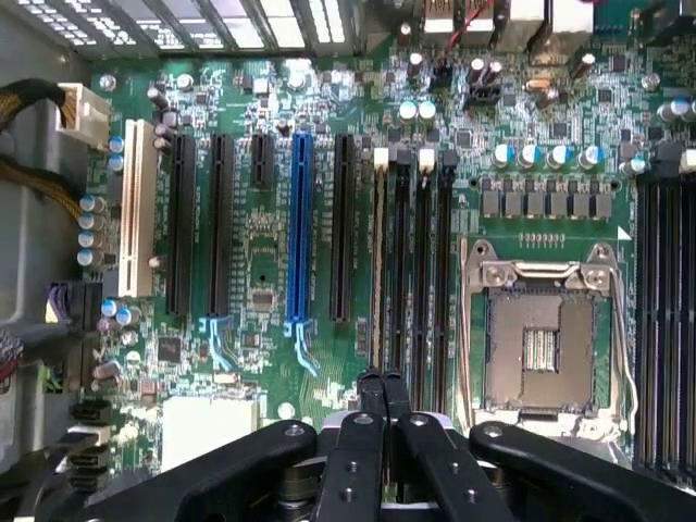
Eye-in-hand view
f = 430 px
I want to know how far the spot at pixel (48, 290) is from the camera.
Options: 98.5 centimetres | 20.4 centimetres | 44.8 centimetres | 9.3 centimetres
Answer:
20.4 centimetres
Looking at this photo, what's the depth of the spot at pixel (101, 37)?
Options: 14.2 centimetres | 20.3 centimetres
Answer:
20.3 centimetres
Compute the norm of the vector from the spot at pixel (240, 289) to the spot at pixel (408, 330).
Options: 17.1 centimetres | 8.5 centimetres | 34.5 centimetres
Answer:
8.5 centimetres
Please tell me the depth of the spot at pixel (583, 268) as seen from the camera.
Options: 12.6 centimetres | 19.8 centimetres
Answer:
19.8 centimetres
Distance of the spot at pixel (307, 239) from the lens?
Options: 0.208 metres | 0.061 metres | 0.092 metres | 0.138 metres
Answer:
0.208 metres
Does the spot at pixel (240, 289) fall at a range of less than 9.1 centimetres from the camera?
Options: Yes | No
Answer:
No
